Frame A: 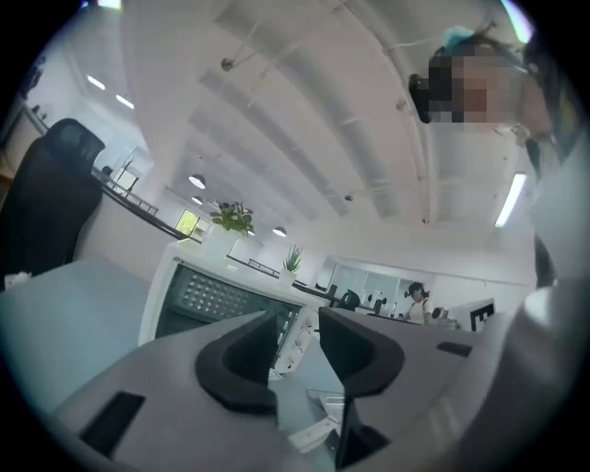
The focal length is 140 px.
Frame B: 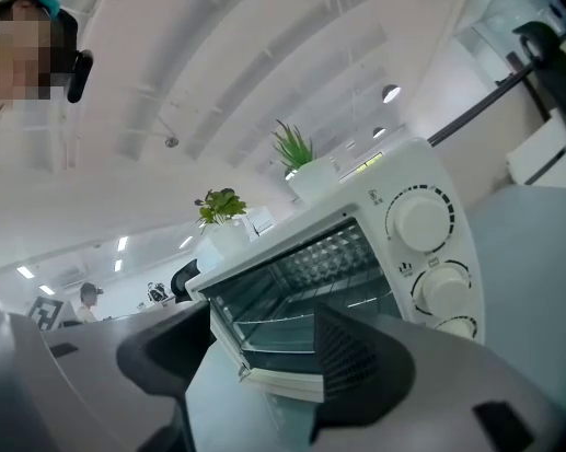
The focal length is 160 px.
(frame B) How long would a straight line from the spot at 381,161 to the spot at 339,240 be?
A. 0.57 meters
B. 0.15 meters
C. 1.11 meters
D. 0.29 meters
D
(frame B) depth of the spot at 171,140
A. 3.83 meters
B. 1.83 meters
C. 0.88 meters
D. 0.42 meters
B
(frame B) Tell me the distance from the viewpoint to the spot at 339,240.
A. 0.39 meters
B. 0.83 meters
A
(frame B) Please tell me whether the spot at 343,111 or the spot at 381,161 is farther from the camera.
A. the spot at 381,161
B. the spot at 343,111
B
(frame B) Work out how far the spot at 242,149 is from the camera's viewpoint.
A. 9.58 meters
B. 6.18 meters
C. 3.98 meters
C
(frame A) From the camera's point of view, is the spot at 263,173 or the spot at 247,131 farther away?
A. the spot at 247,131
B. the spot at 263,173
B
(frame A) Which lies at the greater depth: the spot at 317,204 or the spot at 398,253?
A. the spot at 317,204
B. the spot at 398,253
A
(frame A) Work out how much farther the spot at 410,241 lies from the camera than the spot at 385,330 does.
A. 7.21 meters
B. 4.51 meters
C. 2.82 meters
C
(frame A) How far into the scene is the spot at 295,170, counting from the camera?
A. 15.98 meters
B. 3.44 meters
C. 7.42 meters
B
